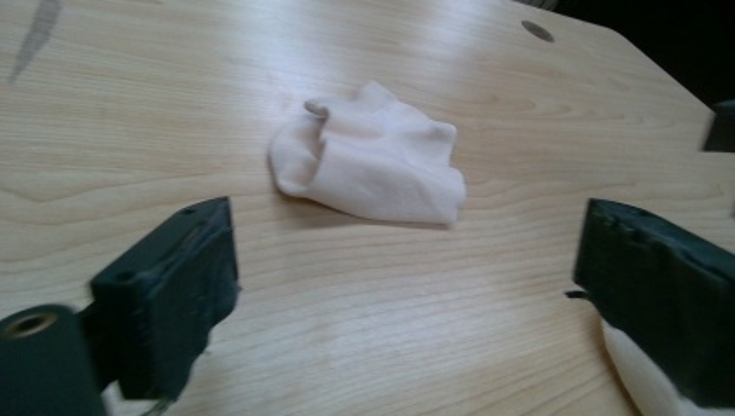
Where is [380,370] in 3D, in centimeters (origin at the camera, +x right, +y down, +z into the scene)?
(0.5, 6.0, 14.0)

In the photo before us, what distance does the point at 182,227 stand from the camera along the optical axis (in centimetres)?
7.7

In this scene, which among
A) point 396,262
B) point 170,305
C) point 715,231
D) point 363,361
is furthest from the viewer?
point 715,231

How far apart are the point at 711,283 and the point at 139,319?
9.2 cm

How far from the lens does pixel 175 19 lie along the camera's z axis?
230mm

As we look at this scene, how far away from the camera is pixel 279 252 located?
0.16 m

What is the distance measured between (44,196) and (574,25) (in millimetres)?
671

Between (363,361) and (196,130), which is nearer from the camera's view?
(363,361)

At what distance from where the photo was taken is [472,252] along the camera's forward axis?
194 millimetres

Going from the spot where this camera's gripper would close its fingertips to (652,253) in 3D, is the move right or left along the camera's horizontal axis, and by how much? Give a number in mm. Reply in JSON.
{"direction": "right", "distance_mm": 45}

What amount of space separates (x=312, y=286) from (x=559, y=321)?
12.3cm

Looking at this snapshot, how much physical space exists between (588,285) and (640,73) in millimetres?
585

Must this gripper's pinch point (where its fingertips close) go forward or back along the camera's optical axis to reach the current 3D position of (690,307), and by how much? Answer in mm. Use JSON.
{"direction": "back", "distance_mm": 50}

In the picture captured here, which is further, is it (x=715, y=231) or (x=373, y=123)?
(x=715, y=231)

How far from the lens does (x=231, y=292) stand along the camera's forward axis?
90 mm

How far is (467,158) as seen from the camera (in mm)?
244

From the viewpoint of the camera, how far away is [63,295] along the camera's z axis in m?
0.12

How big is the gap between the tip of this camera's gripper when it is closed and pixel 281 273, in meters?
0.06

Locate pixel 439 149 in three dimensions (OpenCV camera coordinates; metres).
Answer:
(0.044, -0.036, 0.233)

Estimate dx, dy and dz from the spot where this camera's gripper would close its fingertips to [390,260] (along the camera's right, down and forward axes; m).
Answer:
(0.001, 0.017, 0.059)

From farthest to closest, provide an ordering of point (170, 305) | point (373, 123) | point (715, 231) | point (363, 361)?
1. point (715, 231)
2. point (373, 123)
3. point (363, 361)
4. point (170, 305)

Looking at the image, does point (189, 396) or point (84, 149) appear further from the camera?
point (84, 149)

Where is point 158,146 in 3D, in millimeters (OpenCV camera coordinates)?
(-94, -28, 168)

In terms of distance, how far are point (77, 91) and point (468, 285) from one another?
203 millimetres

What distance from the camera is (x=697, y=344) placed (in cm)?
6.3

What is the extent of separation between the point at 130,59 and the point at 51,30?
0.04 meters

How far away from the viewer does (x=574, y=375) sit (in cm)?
16.8
